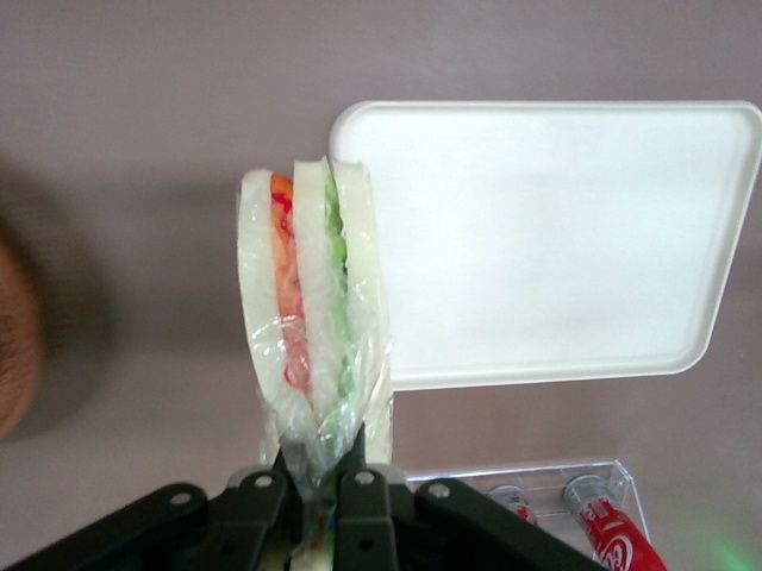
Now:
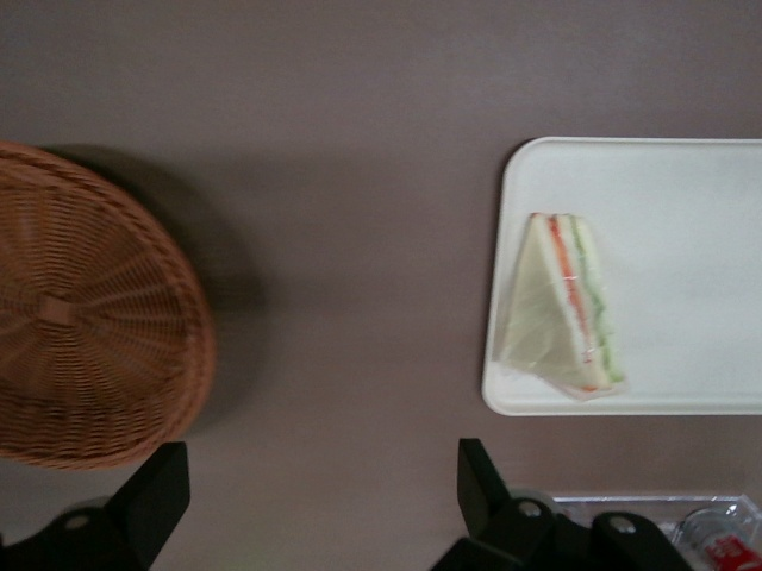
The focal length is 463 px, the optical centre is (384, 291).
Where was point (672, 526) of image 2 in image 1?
[553, 494]
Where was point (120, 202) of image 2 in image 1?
out of view
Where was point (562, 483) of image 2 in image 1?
[441, 459]
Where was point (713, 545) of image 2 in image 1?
[586, 509]
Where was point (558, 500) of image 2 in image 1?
[440, 477]
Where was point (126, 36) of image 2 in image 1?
out of view
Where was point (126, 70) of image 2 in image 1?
out of view
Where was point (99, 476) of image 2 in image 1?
out of view
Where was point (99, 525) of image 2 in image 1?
on the gripper
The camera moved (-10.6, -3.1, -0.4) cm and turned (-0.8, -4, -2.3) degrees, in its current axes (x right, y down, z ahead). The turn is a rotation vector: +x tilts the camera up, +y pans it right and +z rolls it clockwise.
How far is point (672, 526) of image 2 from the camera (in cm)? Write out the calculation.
In image 1: (553, 494)
Lens distortion: small
Corrected for the turn = (553, 494) rotated by (0.8, 4, 2.3) degrees = (581, 499)
Shift in x = 581 - 672 = -91 px
Pixels from centre = 581 - 384 = 197 px
Depth = (focal length * move right - pixels from centre * move ahead) / shift = (463 * (-10.6) - 197 * (-0.4)) / (-91) = (-4907.8 - (-78.8)) / (-91) = -4829 / (-91) = 53.1 cm
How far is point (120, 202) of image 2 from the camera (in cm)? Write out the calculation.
In image 1: out of view, so can't triangulate
Depth: about 33.4 cm
